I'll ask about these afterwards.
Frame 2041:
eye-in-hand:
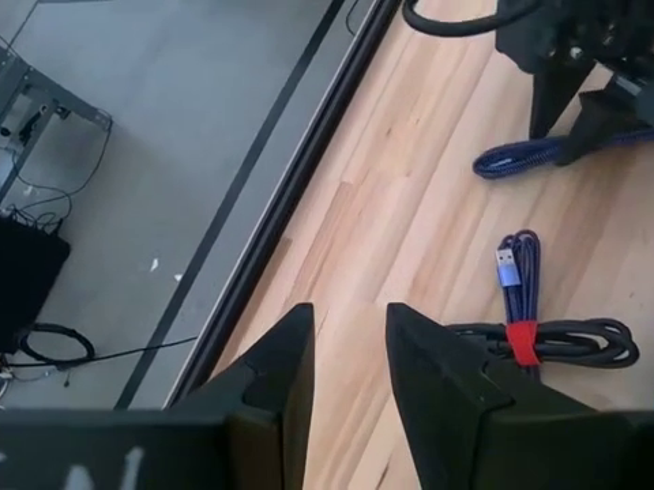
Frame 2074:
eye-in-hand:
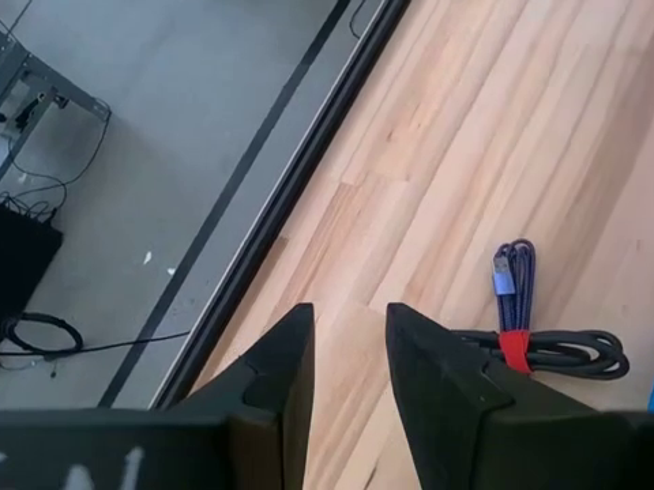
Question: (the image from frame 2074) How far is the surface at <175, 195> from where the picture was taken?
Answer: 194.9 centimetres

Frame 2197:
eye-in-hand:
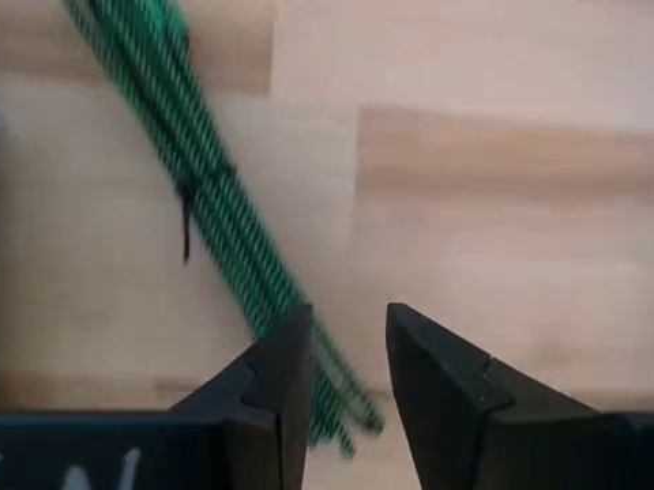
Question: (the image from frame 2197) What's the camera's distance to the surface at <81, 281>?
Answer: 14.1 centimetres

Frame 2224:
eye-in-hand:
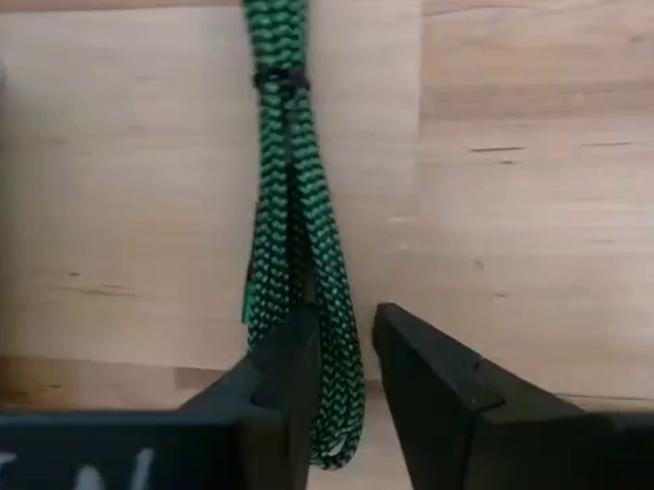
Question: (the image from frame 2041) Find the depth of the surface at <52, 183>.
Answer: 256.4 centimetres

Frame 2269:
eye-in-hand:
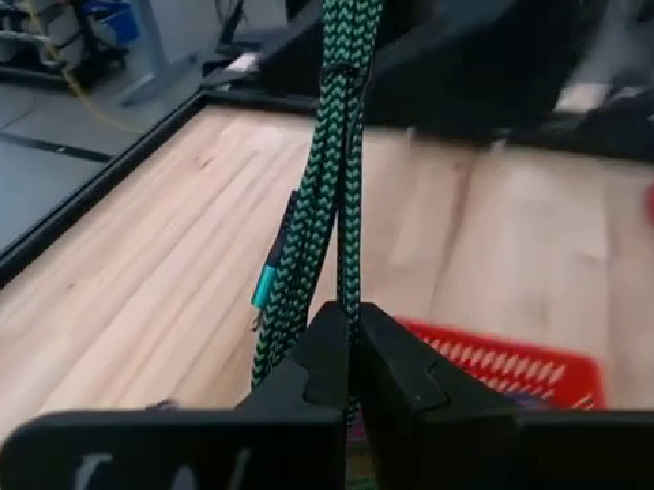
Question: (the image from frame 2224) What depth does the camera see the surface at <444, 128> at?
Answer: 10.4 centimetres

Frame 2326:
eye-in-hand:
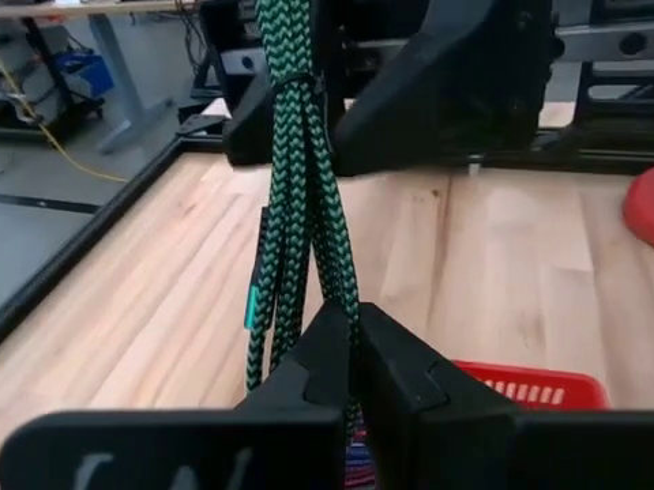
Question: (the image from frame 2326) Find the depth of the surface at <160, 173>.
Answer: 62.2 centimetres

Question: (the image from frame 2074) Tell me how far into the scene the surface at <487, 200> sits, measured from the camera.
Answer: 38.5 centimetres

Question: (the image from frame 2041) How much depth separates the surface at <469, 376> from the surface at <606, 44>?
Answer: 20.8 centimetres

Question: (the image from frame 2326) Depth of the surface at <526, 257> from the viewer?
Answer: 42.8 centimetres

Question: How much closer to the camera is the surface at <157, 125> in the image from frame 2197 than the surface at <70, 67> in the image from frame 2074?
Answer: 283.4 centimetres

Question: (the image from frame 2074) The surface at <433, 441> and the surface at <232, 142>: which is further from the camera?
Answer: The surface at <232, 142>

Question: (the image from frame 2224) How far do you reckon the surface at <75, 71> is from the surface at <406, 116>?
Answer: 8.2 centimetres

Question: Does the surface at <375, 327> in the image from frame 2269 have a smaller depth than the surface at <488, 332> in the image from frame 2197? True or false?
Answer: True

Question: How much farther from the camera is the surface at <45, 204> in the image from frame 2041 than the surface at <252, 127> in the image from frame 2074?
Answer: 57.1 centimetres

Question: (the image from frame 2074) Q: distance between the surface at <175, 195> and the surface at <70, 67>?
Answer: 179.5 centimetres

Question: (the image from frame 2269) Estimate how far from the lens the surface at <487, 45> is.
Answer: 13.1 centimetres

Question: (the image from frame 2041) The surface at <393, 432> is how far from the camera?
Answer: 34.9 centimetres

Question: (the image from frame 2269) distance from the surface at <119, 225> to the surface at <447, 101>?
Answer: 42.8 centimetres

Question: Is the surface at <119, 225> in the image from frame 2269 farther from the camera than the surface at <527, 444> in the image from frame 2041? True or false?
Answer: True

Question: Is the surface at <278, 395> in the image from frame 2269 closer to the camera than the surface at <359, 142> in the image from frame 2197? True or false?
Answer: True

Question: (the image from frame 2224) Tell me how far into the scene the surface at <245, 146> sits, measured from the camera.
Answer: 10.4 centimetres

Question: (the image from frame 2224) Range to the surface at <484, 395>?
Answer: 6.3 centimetres

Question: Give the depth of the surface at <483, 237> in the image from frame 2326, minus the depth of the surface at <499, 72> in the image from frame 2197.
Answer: 29.9 centimetres

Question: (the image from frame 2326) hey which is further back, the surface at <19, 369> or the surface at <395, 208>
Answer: The surface at <395, 208>

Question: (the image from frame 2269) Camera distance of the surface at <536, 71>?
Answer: 14.0 centimetres

